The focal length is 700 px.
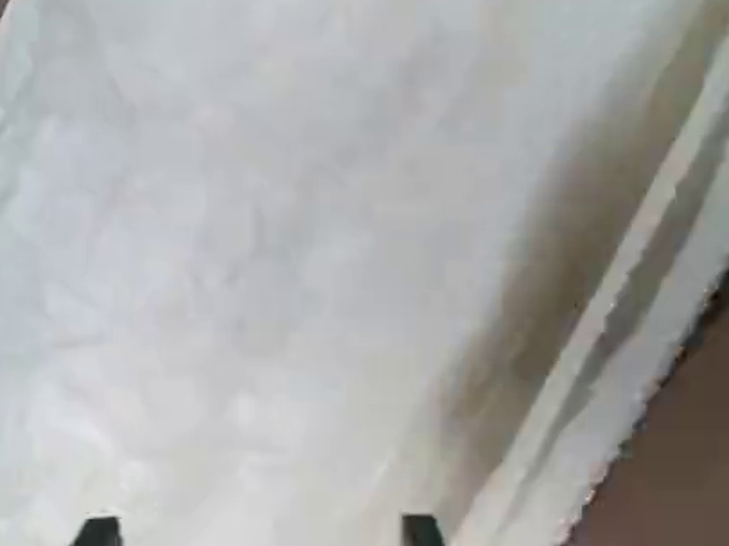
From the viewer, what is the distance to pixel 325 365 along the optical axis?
0.259 metres

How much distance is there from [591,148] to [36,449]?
0.888 ft

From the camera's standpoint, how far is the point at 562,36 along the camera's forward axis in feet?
0.798

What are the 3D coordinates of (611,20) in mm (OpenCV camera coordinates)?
(80, -82, 235)

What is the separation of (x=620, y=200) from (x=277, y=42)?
0.520ft

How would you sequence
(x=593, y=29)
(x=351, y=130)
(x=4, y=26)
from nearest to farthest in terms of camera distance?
(x=593, y=29) < (x=351, y=130) < (x=4, y=26)

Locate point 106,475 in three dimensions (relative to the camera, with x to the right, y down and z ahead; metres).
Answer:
(-0.113, 0.088, 0.292)

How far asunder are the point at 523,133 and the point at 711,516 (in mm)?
131

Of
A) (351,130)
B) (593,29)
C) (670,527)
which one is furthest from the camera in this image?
(351,130)

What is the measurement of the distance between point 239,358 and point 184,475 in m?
0.053

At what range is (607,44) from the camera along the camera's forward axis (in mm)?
235

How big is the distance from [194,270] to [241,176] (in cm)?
4.5

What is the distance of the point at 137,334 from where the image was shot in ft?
0.985

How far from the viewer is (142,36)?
0.336 metres

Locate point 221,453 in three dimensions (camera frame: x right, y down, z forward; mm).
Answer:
(-57, 72, 270)

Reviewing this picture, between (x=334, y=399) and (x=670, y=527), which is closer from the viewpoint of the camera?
(x=670, y=527)

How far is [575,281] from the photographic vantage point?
229mm

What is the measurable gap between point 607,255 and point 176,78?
0.684ft

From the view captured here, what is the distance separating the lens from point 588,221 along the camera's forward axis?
23.1 cm

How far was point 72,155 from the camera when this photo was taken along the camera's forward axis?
0.340 m

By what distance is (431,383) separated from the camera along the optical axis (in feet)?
0.790

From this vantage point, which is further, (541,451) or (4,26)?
(4,26)

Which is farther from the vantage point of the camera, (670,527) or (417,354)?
(417,354)
